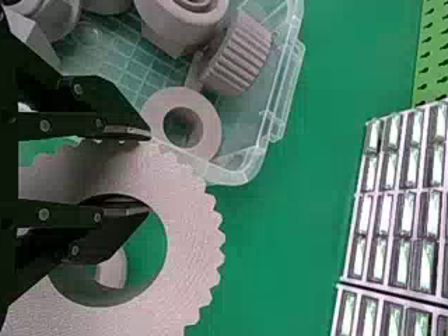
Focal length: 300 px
Question: If I'm looking through this camera, how far away is the toothed gear at pixel (238, 52)? In m, please. Round it.
Answer: 0.36 metres

Question: How wide should I open the fingers to get around the toothed gear at pixel (238, 52)? In m, please. Round it.
Answer: 0.10 metres

